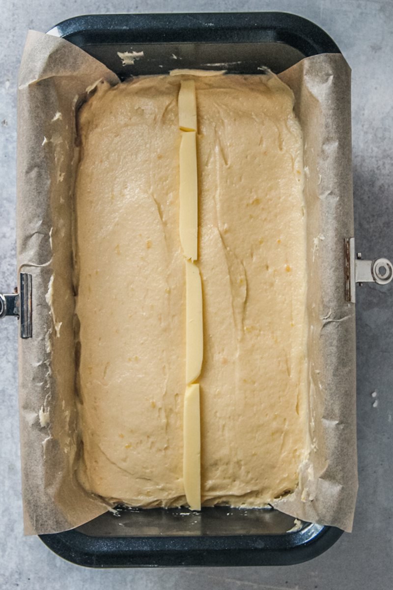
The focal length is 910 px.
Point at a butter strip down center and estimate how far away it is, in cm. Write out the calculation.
Position in the image: (189, 292)
Opposite edges: (186, 80), (192, 508)
Apparent span = √((192 - 186)² + (508 - 80)²) = 428 px
Real span ≈ 22.4 cm
Depth = focal length · real span / apparent span = 910 · 22.4 / 428 = 47.6 cm
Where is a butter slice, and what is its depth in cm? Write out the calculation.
Position in the image: (188, 194)
Opposite edges: (187, 132), (189, 258)
Apparent span = √((189 - 187)² + (258 - 132)²) = 126 px
Real span ≈ 6.6 cm
Depth = focal length · real span / apparent span = 910 · 6.6 / 126 = 47.7 cm
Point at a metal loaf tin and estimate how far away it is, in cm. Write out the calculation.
Position in the image: (185, 524)
Opposite edges: (189, 561), (197, 16)
Apparent span = √((197 - 189)² + (561 - 16)²) = 545 px
Real span ≈ 26.9 cm
Depth = focal length · real span / apparent span = 910 · 26.9 / 545 = 44.9 cm
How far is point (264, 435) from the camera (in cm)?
48.3
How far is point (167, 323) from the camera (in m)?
0.479
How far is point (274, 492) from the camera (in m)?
0.487
